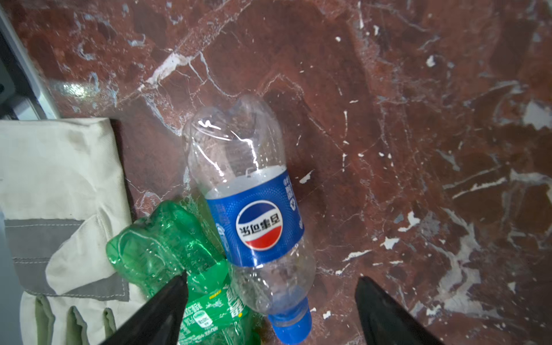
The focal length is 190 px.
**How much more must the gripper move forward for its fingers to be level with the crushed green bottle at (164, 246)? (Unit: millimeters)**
approximately 34 millimeters

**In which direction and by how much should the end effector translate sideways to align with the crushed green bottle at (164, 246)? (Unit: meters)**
left: 0.068 meters

